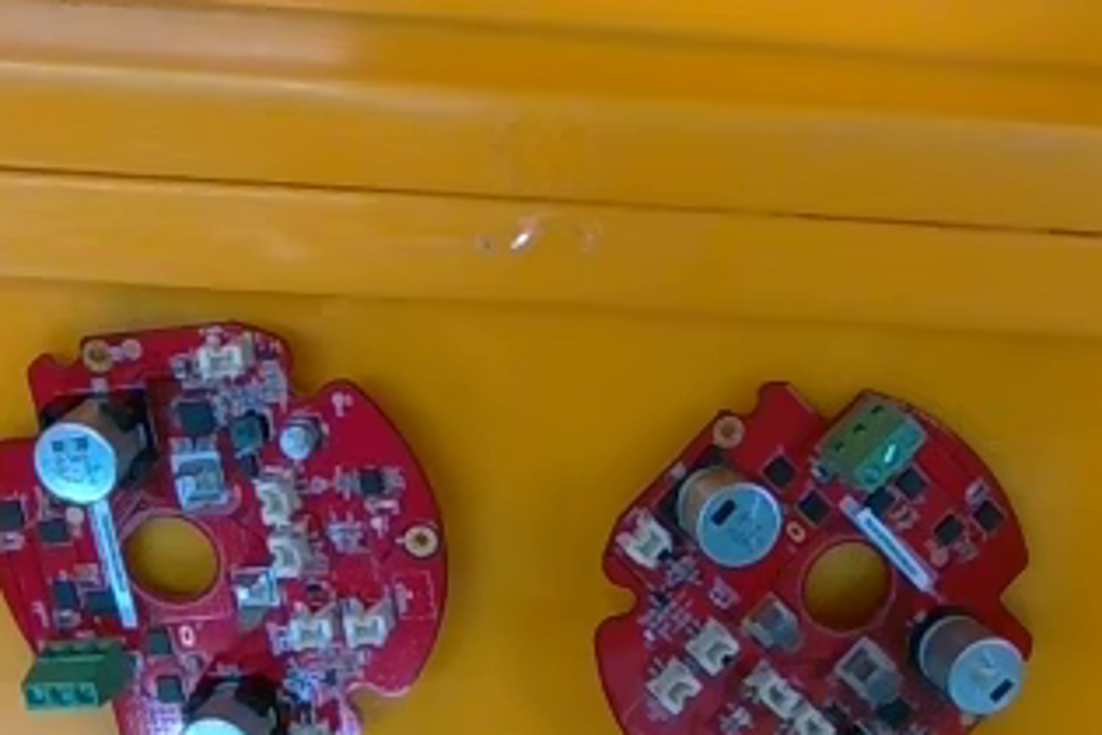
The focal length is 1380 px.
the cylindrical component located at (967, 663) grip opening (meters) = 0.021
the cylindrical component located at (967, 663) to the red circuit board located at (722, 687) straight line (meters) = 0.048
the cylindrical component located at (967, 663) depth estimate (meters) = 0.269
